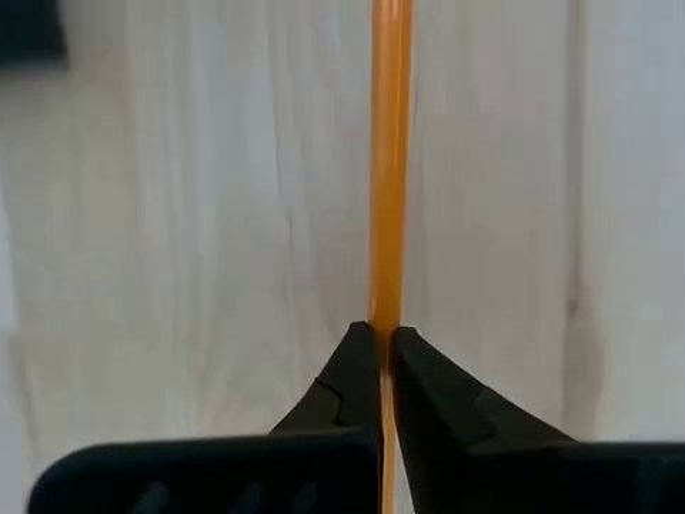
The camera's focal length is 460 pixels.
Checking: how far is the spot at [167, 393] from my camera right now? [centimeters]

16.5cm, roughly.

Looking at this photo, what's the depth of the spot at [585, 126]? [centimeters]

About 15.1cm.

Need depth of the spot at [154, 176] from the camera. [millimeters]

156mm.

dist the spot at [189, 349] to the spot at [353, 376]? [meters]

Close to 0.103m.

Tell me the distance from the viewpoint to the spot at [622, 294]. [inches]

It's about 6.2in away.

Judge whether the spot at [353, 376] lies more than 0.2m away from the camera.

No.

